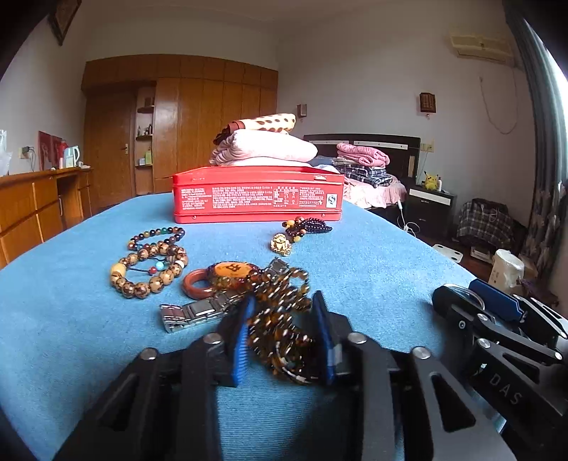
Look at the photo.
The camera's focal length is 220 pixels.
Which one is less deep in the scene, the open red rectangular tin box or the spot at pixel (184, 158)? It may not be in the frame, in which case answer 'null'.
open red rectangular tin box

